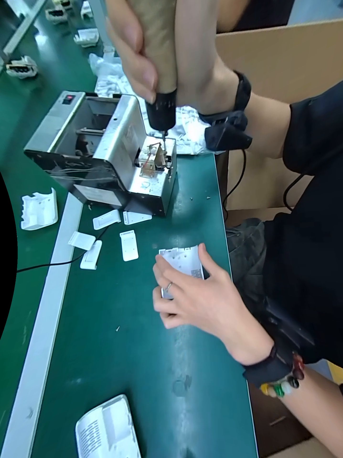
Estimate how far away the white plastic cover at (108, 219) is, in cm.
31.8
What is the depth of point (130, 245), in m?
0.29
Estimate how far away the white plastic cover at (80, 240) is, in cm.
30.3
